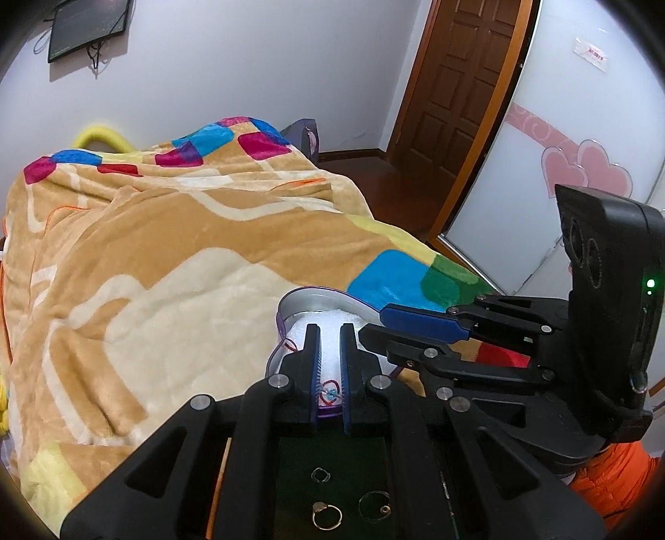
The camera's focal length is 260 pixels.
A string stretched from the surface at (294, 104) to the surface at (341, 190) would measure 1168 mm.
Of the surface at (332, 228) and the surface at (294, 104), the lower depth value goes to the surface at (332, 228).
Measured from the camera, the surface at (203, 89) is 896 mm away.
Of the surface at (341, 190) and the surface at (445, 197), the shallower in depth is the surface at (341, 190).
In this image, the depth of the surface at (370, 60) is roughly 1303 mm.
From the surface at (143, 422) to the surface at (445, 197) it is 1973 mm.
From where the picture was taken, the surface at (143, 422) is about 113 mm away.
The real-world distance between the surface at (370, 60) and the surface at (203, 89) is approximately 1110 mm.
